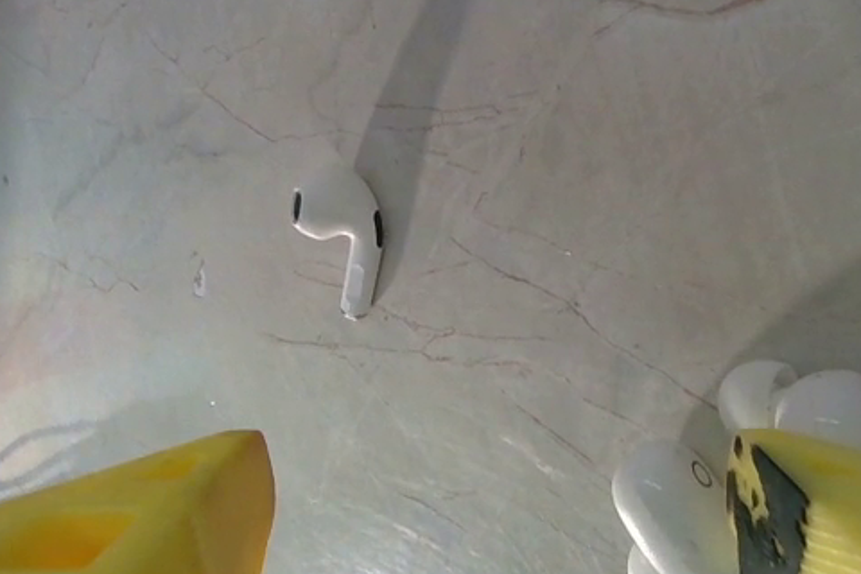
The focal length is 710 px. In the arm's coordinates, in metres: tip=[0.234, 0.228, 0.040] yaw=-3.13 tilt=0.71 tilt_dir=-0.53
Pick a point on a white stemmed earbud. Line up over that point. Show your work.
White stemmed earbud: at (339, 226)
Going straight down, the gripper lands at: (612, 391)
Error right in the picture: about -0.056 m
Error up in the picture: about 0.025 m
Picture right, in the arm's axes = (cos(yaw), sin(yaw)) = (cos(-3.13), sin(-3.13)) = (-1.000, -0.012)
Picture up, in the arm's axes = (-sin(yaw), cos(yaw)) = (0.012, -1.000)
Move = error right * picture right + error up * picture up = -0.056 * (-1.000, -0.012) + 0.025 * (0.012, -1.000) = (0.056, -0.024) m
New position = tip + move = (0.234, 0.228) + (0.056, -0.024) = (0.290, 0.204) m
Distance to move = sqrt(0.056^2 + (-0.024)^2) = 0.061 m
Already lined up (within 0.02 m)? 0.061 >= 0.02, so no
